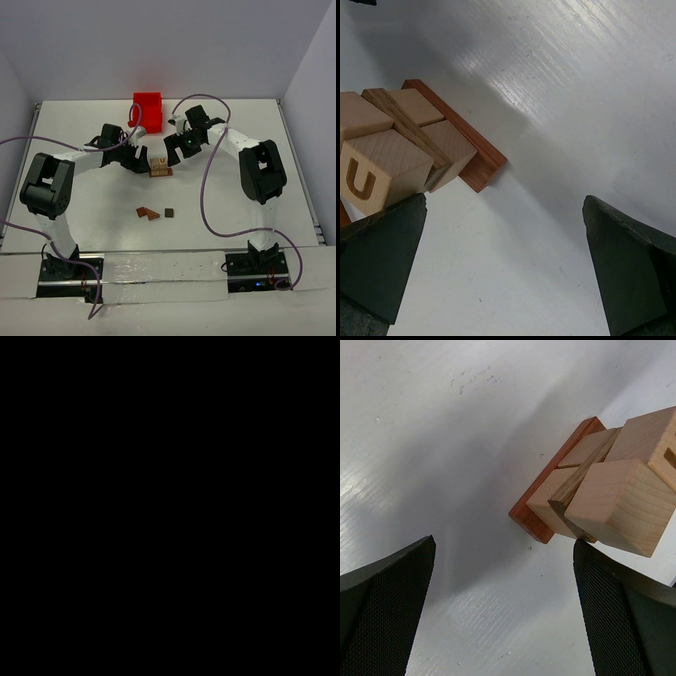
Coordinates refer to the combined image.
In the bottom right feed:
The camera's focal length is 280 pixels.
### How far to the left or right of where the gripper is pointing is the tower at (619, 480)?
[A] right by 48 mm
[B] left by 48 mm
A

